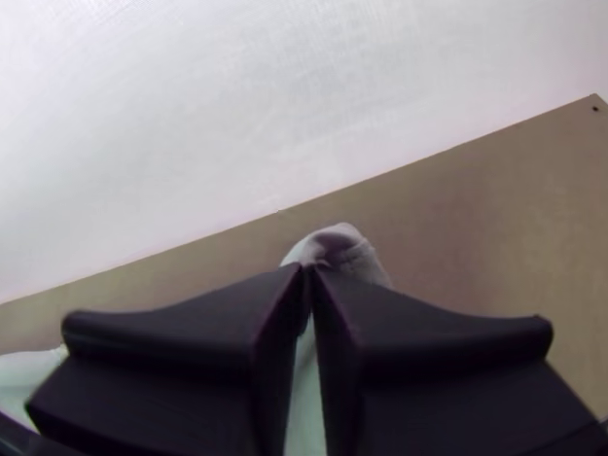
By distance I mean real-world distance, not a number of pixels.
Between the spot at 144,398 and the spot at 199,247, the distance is twenty-five centimetres.
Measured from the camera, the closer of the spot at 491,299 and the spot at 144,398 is the spot at 144,398.
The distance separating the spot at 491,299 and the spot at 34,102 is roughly thirty-five centimetres.
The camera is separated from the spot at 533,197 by twenty centimetres.
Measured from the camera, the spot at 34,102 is eighteen centimetres away.
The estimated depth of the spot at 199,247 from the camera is twenty-eight centimetres.
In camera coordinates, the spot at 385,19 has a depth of twenty centimetres.
